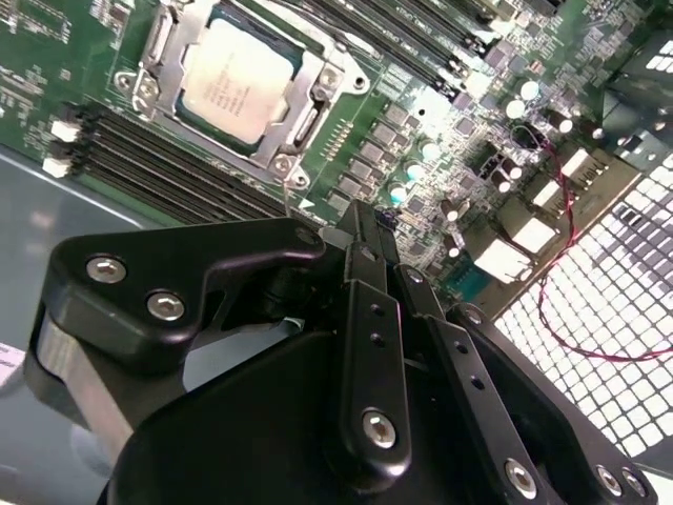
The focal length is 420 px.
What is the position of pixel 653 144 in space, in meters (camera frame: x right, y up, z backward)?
(0.132, 0.044, -0.170)

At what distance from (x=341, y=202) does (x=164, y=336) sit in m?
0.155

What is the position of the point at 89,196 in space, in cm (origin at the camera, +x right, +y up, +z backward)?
(-12.9, 2.9, -21.8)

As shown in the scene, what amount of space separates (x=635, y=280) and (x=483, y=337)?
0.280 feet

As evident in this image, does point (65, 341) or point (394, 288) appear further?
point (394, 288)

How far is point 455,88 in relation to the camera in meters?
0.175

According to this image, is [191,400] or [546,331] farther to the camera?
[546,331]

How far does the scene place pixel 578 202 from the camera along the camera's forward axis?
0.635 ft

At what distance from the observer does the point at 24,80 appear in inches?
7.66

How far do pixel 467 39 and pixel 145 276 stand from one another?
16.4 cm

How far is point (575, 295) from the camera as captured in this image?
17.3 cm

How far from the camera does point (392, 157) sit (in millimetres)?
204

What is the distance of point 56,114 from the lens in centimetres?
20.2

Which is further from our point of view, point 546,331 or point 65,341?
point 546,331

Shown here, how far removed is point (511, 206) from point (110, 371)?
194 millimetres

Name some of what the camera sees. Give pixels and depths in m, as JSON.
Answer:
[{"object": "cover", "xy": [297, 125], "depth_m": 0.194}, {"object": "socket", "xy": [159, 43], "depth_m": 0.178}]

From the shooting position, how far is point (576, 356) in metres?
0.159

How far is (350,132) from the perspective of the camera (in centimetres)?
20.1
